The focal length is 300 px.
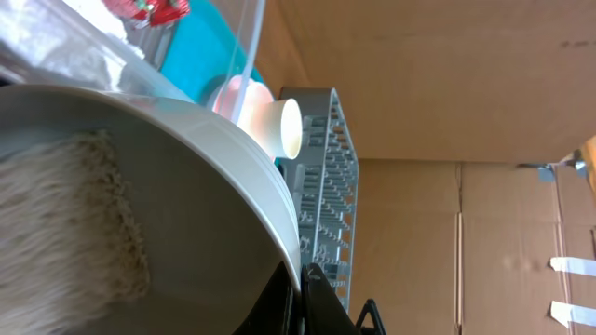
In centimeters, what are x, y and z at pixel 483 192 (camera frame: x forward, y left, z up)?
(103.9, -63.9, -8.2)

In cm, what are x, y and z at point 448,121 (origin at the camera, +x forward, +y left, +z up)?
(86.6, -42.9, 13.5)

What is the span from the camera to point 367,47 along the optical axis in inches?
25.66

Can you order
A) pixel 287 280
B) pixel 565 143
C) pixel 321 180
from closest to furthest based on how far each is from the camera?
pixel 287 280 < pixel 321 180 < pixel 565 143

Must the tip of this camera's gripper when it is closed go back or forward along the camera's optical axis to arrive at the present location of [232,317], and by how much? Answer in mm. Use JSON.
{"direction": "forward", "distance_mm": 37}

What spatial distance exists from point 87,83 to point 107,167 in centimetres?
11.0

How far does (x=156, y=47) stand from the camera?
0.274 metres

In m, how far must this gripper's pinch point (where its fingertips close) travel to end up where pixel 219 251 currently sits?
0.056

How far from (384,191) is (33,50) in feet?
3.661

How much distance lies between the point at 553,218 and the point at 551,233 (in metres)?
0.048

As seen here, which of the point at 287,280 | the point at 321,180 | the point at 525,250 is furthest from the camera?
the point at 525,250

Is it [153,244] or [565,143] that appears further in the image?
[565,143]

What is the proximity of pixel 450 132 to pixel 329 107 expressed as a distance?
0.539 metres

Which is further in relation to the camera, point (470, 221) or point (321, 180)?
point (470, 221)

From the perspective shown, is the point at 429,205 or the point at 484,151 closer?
the point at 484,151

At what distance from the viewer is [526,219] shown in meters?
0.966

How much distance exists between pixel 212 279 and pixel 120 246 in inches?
1.72

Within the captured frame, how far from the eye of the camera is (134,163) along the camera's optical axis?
4.87 inches

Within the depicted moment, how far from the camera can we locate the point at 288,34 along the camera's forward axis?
0.617m

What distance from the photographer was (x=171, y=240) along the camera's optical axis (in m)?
0.142

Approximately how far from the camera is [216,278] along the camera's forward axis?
140 millimetres

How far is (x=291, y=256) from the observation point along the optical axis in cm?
7.7

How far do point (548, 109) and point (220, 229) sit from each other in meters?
0.891

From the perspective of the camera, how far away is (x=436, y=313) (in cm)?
96.6

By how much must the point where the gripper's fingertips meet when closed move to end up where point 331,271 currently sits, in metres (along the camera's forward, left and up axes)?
(0.683, -0.086, -0.231)

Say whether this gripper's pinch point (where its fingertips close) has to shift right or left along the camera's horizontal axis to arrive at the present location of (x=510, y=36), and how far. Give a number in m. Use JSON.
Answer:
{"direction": "right", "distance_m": 0.395}

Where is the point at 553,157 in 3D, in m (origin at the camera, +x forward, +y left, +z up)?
(0.946, -0.805, 0.034)
